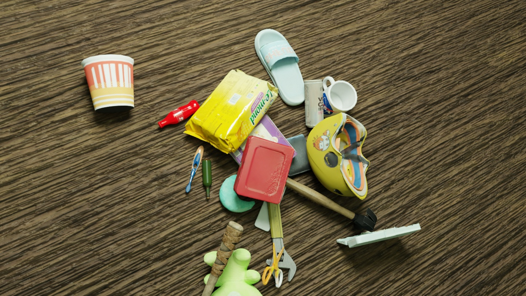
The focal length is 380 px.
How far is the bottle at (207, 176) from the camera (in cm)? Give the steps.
Edge pixels: (206, 159), (208, 199)
Real size ≈ 10.9 cm
Apparent size = √((208 - 206)² + (199 - 159)²) = 40 px
Depth = focal length · real size / apparent size = 380 · 10.9 / 40 = 103.5 cm
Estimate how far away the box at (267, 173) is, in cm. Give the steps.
Edge pixels: (271, 141), (255, 199)
Real size ≈ 15.6 cm
Apparent size = √((271 - 255)² + (199 - 141)²) = 60 px
Depth = focal length · real size / apparent size = 380 · 15.6 / 60 = 98.8 cm
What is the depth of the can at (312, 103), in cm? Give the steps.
Edge pixels: (313, 79), (314, 126)
Real size ≈ 13.7 cm
Apparent size = √((314 - 313)² + (126 - 79)²) = 47 px
Depth = focal length · real size / apparent size = 380 · 13.7 / 47 = 110.8 cm
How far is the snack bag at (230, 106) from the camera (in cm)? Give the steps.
Edge pixels: (257, 77), (208, 142)
Real size ≈ 21.8 cm
Apparent size = √((257 - 208)² + (142 - 77)²) = 81 px
Depth = focal length · real size / apparent size = 380 · 21.8 / 81 = 102.3 cm
